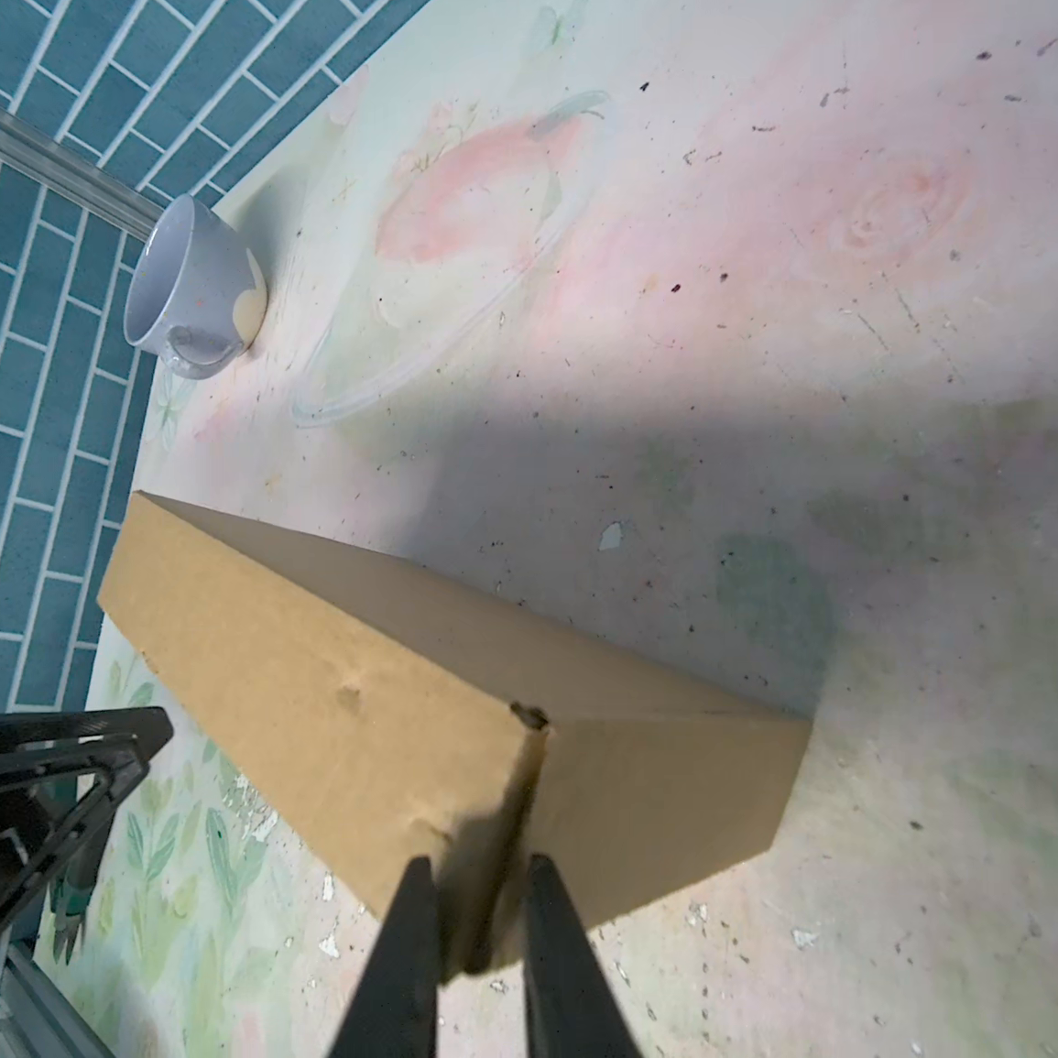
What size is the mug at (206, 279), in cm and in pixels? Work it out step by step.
True size ≈ 11.1 cm
Endpoints: (154, 353), (238, 234)
Apparent size = √((238 − 154)² + (353 − 234)²) = 146 px
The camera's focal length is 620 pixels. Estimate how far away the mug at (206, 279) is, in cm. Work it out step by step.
Distance from the camera = focal length × true size / apparent size = 620 × 11.1 / 146 = 47.1 cm
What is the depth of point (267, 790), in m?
0.131
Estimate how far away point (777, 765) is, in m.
0.176
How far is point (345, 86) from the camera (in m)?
0.525
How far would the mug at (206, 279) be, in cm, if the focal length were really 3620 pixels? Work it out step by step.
Distance from the camera = focal length × true size / apparent size = 3620 × 11.1 / 146 = 275.2 cm
